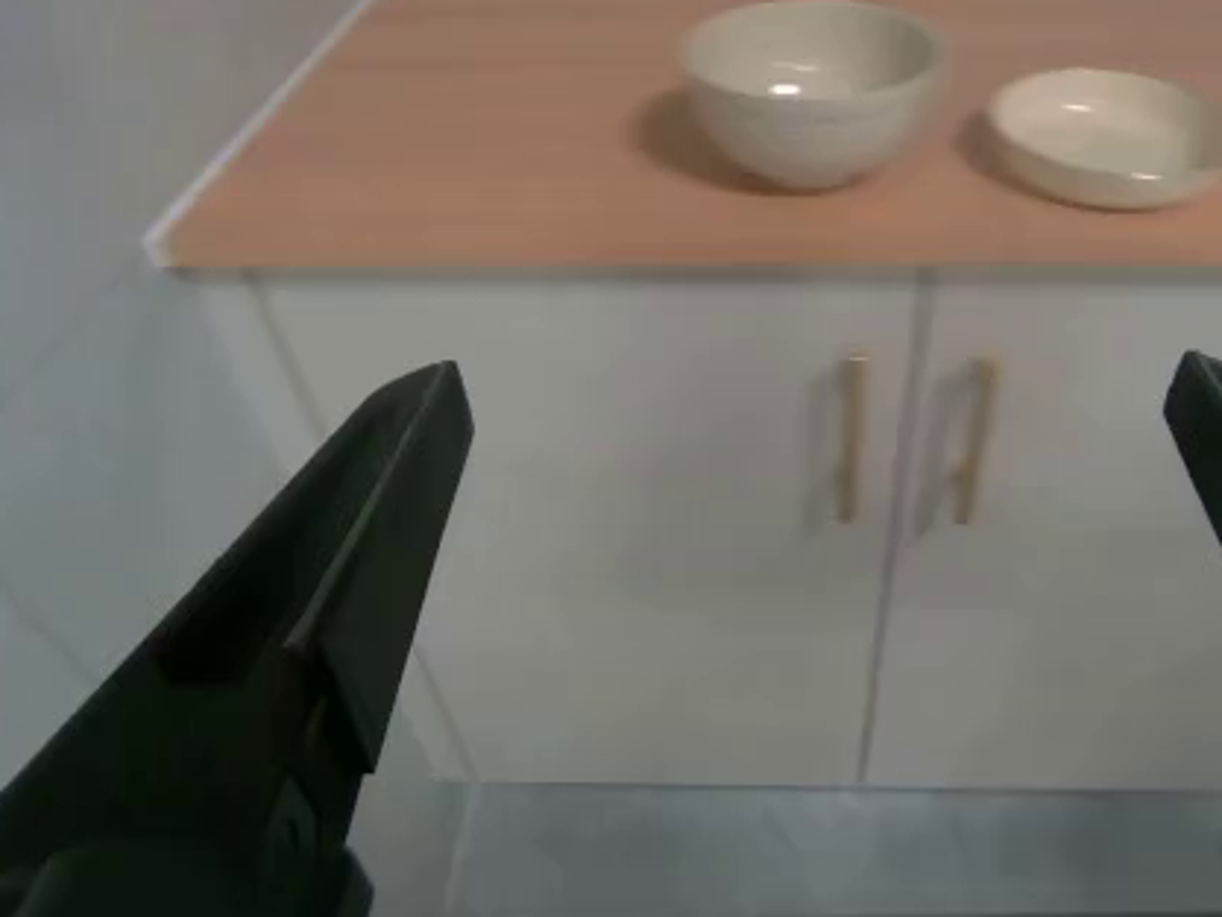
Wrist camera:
Operator: i need the depth for the brass handle at x=986, y=373
Reply in plain English.
Robot: The distance between the lens and the brass handle at x=986, y=373 is 561 millimeters.
Operator: Determine whether the bowl at x=810, y=71 is narrower than 160 millimeters.
Robot: yes
Operator: How far is the bowl at x=810, y=71 from where the picture was taken? Reply in plain English.
Robot: The range from the camera to the bowl at x=810, y=71 is 566 millimeters.
Operator: How far from the bowl at x=810, y=71 is the brass handle at x=986, y=373? Reply in plain English.
Robot: The distance of the brass handle at x=986, y=373 from the bowl at x=810, y=71 is about 207 millimeters.
